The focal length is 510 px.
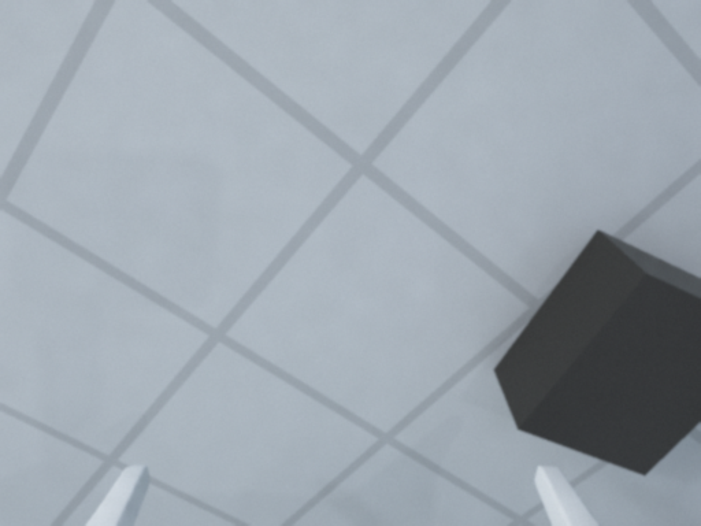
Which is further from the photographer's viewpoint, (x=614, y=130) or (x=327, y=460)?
(x=327, y=460)

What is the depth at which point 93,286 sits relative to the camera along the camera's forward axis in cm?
12.5

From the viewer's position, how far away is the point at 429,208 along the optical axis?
11.6 centimetres

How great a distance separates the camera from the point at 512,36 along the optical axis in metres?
0.100

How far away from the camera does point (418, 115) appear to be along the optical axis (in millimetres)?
107

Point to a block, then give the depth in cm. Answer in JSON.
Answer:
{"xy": [611, 358], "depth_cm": 10.9}

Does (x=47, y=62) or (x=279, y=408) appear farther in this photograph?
(x=279, y=408)

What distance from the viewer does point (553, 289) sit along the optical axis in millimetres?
126

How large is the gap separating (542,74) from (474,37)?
0.016 meters

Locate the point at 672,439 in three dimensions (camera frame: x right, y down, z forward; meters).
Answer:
(0.076, 0.041, 0.120)

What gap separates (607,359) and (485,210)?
4.1cm

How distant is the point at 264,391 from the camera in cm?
14.0

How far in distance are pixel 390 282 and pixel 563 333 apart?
0.041 meters

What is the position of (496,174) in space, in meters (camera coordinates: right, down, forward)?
(0.032, -0.020, 0.113)

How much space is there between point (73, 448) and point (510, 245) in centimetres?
13.5

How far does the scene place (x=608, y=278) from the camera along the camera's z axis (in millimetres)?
109

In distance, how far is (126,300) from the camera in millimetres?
126

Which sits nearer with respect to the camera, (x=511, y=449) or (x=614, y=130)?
(x=614, y=130)
